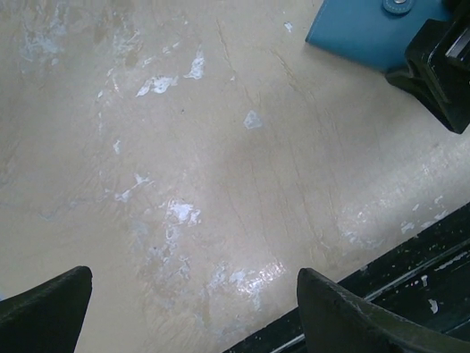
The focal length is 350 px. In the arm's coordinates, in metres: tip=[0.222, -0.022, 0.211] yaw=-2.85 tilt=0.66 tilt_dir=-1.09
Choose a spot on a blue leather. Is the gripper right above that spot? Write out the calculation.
Blue leather: at (371, 33)
Where the gripper would land: (231, 205)
Offset right in the picture ≈ 0.114 m
Offset up in the picture ≈ 0.150 m
Picture right, in the arm's axes = (cos(yaw), sin(yaw)) = (cos(-2.85), sin(-2.85)) = (-0.958, -0.287)
Picture up, in the arm's axes = (-sin(yaw), cos(yaw)) = (0.287, -0.958)
Move = offset right · picture right + offset up · picture up = 0.114 · (-0.958, -0.287) + 0.150 · (0.287, -0.958) = (-0.066, -0.176) m
New position = tip + move = (0.222, -0.022) + (-0.066, -0.176) = (0.156, -0.198) m
Distance to move = √((-0.066)² + (-0.176)²) = 0.188 m
Lined up (within 0.02 m)? 0.188 ≥ 0.02, so no
